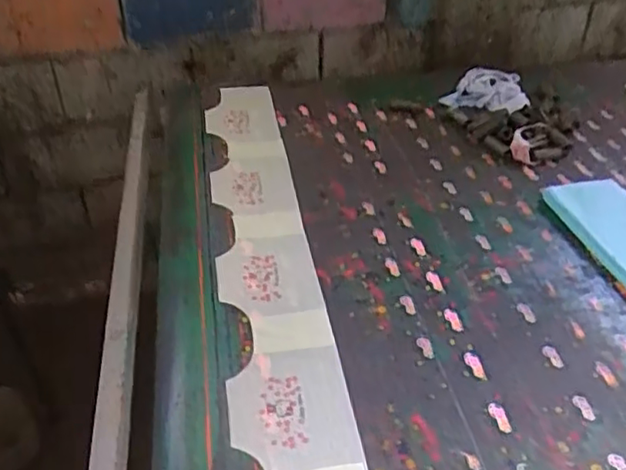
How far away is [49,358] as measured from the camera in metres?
1.747

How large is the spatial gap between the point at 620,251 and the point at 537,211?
159mm

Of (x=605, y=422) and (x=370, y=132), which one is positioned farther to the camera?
(x=370, y=132)

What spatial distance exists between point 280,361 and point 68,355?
1.206 meters

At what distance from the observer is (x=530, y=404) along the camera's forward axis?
693 millimetres

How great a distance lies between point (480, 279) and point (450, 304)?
3.18 inches

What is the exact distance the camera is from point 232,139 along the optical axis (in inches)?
47.76

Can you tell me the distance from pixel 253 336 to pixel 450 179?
48.3cm

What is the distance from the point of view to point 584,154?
44.34 inches

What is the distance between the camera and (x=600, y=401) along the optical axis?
703 mm

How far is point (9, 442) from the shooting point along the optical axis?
58.50 inches

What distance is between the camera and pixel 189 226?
952mm

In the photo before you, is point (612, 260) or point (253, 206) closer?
point (612, 260)

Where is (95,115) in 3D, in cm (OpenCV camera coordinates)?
(-61.8, -33.8, 177.3)

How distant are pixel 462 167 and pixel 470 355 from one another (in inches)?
16.45

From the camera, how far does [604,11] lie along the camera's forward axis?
2101mm

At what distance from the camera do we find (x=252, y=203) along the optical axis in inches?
39.14

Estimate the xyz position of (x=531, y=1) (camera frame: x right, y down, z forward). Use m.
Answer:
(0.714, -0.760, 2.019)

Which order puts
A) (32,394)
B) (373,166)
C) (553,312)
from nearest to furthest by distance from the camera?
(553,312)
(373,166)
(32,394)

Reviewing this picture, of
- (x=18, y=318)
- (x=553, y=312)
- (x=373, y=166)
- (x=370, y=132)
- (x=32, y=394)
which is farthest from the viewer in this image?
(x=18, y=318)

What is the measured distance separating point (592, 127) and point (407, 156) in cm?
38.4

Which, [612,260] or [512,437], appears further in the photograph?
[612,260]

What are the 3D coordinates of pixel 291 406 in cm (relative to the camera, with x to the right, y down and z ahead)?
(-2.4, 19.3, 69.0)
